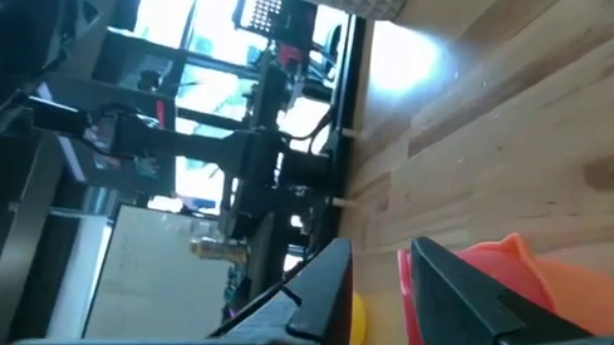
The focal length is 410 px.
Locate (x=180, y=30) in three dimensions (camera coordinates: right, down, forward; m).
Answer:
(-1.066, -1.205, 3.606)

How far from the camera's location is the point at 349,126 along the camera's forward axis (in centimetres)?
63.5

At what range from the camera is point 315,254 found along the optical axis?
0.585 meters

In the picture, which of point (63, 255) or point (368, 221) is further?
point (63, 255)

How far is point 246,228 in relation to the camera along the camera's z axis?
1.159 metres

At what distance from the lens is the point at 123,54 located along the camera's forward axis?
3.336m

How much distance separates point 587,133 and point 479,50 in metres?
0.139

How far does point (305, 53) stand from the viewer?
2.433 meters

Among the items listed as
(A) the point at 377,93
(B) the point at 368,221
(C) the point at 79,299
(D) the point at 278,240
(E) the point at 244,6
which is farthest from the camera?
(C) the point at 79,299

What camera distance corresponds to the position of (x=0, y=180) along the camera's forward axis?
3009 mm

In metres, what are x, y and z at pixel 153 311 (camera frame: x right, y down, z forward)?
(-1.000, 0.919, 2.746)

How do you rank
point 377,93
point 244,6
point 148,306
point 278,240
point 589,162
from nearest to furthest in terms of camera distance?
point 589,162 → point 377,93 → point 278,240 → point 244,6 → point 148,306

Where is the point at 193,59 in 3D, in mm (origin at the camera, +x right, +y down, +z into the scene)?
(-891, -900, 3372)

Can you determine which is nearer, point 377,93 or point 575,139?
point 575,139

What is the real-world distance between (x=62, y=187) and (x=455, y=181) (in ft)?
11.310

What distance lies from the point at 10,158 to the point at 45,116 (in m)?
2.992

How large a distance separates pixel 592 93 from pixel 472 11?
0.544 ft

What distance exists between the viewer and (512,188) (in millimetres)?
227

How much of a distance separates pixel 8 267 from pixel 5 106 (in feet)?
10.426

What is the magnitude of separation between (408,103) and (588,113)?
0.241m

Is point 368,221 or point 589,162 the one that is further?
point 368,221

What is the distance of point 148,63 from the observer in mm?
3360

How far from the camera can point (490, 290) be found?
70 mm
